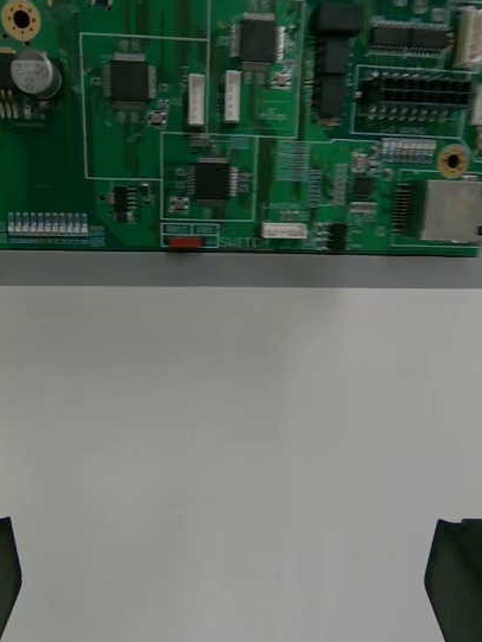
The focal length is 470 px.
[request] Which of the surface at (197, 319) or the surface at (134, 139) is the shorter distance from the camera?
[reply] The surface at (134, 139) is closest.
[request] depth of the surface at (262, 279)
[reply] The camera is 140 mm from the surface at (262, 279).
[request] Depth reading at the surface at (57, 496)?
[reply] About 223 mm.
